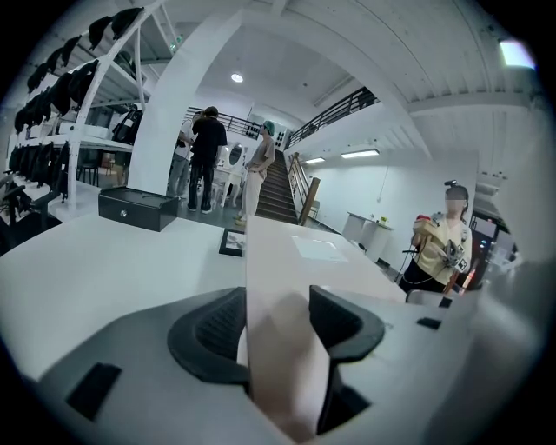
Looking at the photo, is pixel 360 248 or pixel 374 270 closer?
pixel 374 270

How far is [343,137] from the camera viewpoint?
2.792m

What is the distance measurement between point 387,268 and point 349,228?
1.189 metres

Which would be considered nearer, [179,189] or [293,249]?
[293,249]

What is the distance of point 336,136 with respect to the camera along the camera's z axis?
283.8 cm

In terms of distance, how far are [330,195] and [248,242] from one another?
15.090ft

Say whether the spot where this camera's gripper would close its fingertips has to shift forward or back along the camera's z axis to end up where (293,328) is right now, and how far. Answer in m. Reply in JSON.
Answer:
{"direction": "back", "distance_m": 0.024}

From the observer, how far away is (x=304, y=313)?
98 millimetres

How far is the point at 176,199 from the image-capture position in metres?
0.397

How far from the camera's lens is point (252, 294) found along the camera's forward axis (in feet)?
0.334

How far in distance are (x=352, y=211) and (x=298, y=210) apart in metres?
1.555

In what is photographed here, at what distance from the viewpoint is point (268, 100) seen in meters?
5.112

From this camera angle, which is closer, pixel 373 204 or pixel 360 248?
pixel 360 248

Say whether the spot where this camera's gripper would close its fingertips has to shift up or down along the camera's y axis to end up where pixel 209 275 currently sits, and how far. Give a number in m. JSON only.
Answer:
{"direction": "down", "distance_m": 0.058}

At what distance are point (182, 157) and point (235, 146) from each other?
148.9 centimetres

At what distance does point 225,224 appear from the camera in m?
1.930

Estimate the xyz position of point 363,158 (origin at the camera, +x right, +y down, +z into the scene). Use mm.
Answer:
(2459, -1835, 3146)

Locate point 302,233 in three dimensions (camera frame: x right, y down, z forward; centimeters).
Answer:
(4.1, 1.7, 20.9)

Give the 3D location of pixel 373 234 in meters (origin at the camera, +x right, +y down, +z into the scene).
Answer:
(1.964, 0.238, 2.348)

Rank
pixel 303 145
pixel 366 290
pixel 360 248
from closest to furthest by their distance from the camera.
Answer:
1. pixel 366 290
2. pixel 360 248
3. pixel 303 145

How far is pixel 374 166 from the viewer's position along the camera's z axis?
110.22 inches

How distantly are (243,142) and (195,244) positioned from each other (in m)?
6.585

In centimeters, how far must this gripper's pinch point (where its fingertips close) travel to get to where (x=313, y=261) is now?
5.1

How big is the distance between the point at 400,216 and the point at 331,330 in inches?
128.17

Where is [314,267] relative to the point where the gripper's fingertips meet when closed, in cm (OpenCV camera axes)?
(3.4, -0.3, 3.0)

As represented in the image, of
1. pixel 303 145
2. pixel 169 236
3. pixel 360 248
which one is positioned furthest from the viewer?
pixel 303 145

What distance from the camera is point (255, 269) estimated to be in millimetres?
121
